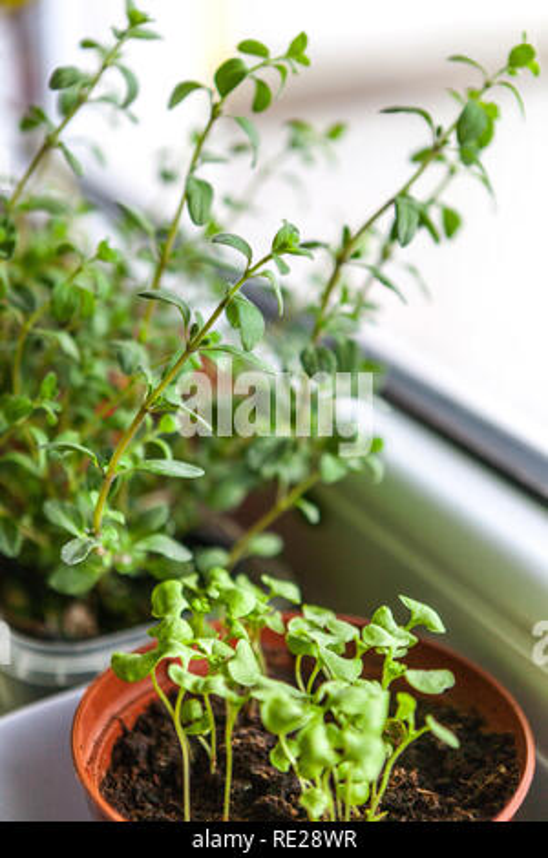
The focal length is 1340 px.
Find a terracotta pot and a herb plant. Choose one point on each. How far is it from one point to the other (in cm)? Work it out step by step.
Terracotta pot: pixel (426, 654), depth ≈ 34.2 cm
Herb plant: pixel (305, 711), depth ≈ 27.4 cm
Gap across the image ≈ 3.2 cm
Depth gap = 34.2 − 27.4 = 6.8 cm
Distance = √(gap across the image² + depth gap²) = √(3.2² + 6.8²) = 7.5 cm
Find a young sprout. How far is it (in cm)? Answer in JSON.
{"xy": [349, 711], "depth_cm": 27.1}
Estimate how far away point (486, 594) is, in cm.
37.5
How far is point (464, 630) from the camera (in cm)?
38.2
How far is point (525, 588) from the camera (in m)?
0.366
